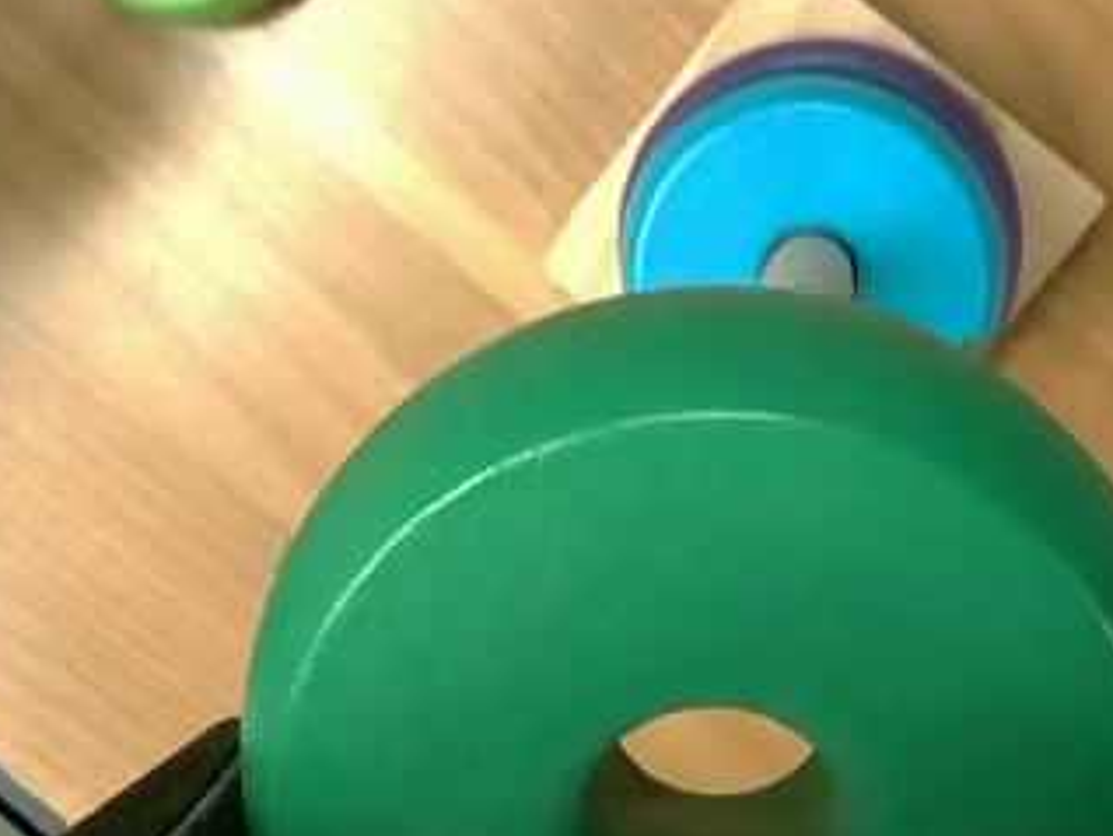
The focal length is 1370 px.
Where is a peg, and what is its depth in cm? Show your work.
Pixel: (810, 260)
Endpoints: (768, 255), (854, 269)
Apparent size = sqrt((854 - 768)^2 + (269 - 255)^2) = 87 px
True size: about 1.4 cm
Distance = focal length * true size / apparent size = 1370 * 1.4 / 87 = 22.0 cm
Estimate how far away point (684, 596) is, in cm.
7.5
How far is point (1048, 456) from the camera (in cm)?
8.1
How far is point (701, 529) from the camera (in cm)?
7.4
